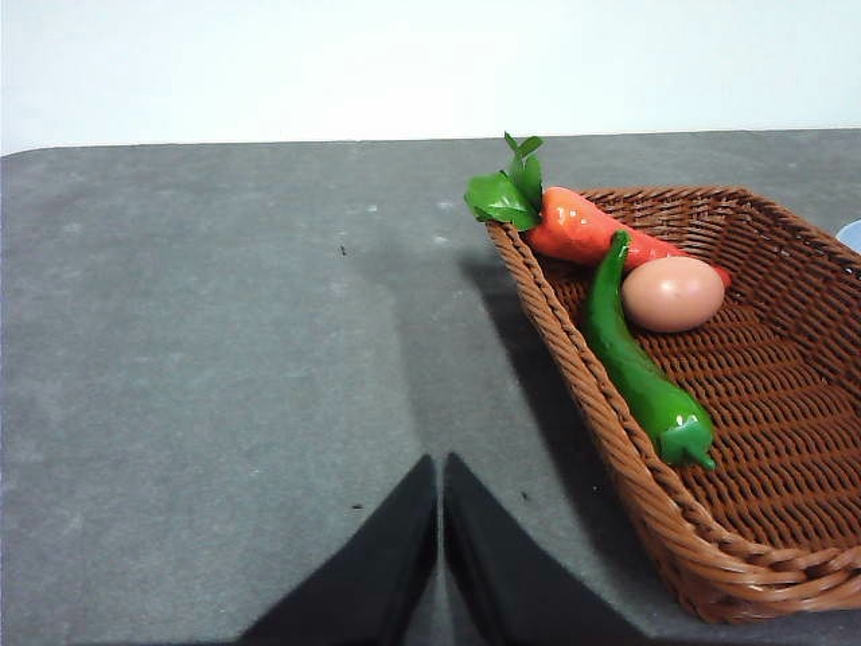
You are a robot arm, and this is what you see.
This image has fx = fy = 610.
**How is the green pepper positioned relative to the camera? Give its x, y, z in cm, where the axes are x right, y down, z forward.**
(9.6, 4.0, 25.2)

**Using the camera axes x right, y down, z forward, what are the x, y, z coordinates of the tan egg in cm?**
(12.9, -1.6, 34.3)

